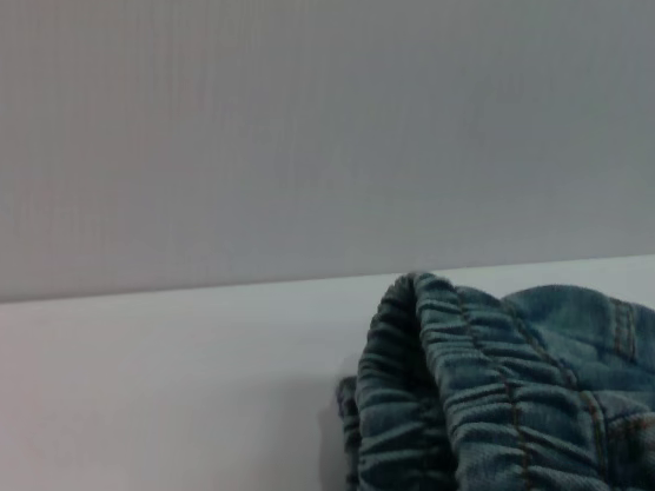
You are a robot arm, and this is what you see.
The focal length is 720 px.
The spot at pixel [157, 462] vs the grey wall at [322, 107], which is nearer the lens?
the spot at pixel [157, 462]

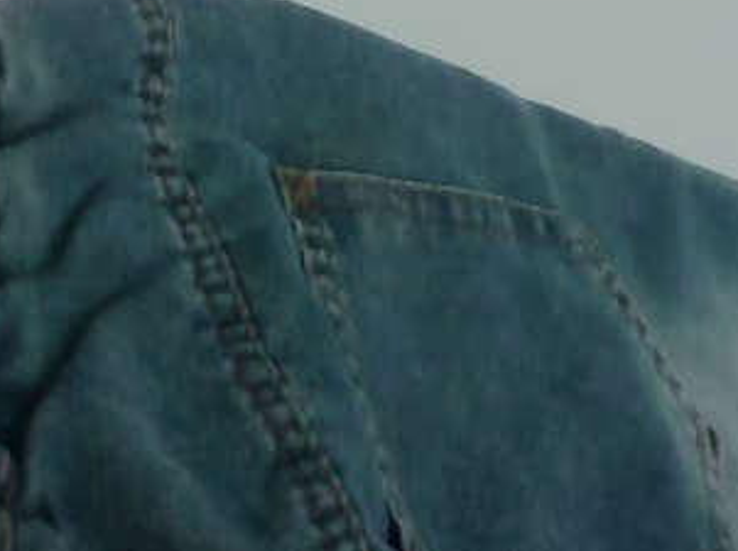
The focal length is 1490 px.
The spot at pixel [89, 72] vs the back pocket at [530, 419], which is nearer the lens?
the spot at pixel [89, 72]

